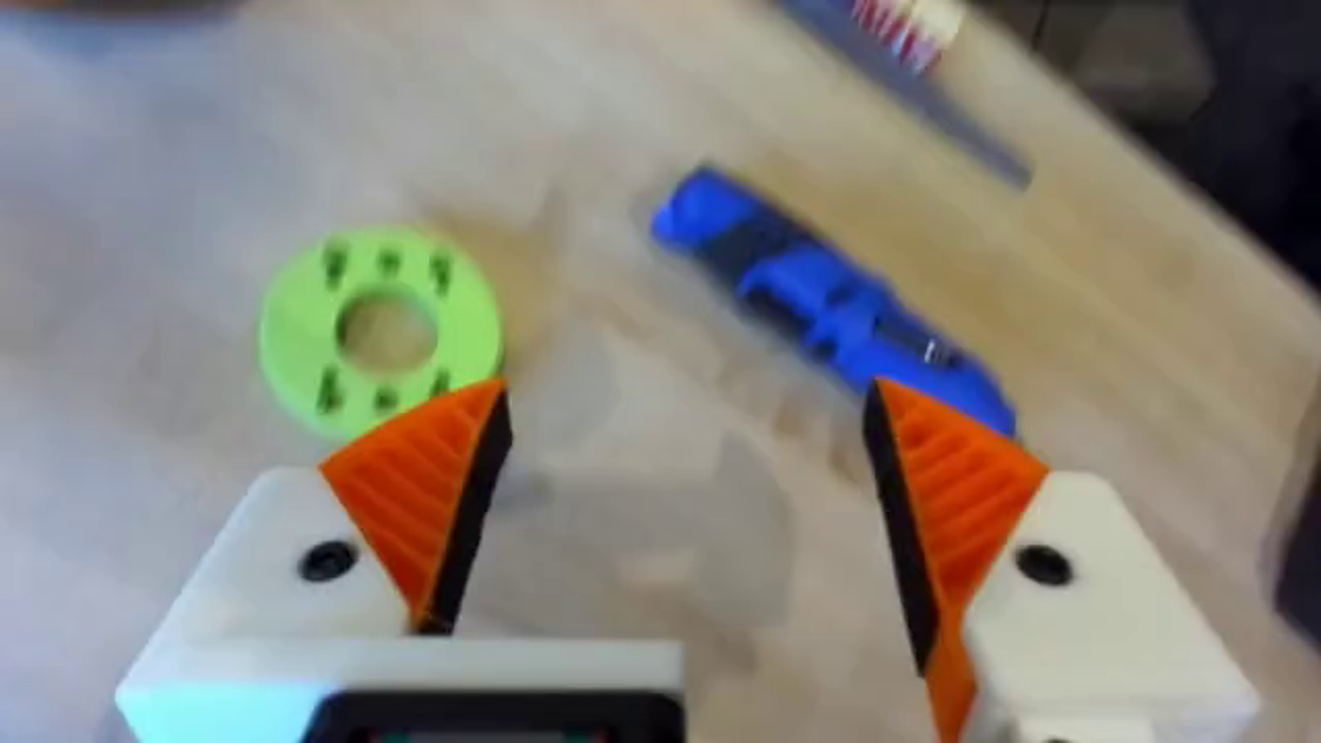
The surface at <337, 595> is 0.195 m above the table.
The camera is 0.324 m above the table.
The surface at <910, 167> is 0.000 m above the table.
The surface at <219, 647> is 0.198 m above the table.
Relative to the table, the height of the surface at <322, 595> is 0.194 m.
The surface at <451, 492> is 0.174 m above the table.
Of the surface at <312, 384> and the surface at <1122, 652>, the surface at <312, 384> is lower.
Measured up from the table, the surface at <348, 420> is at 0.019 m.
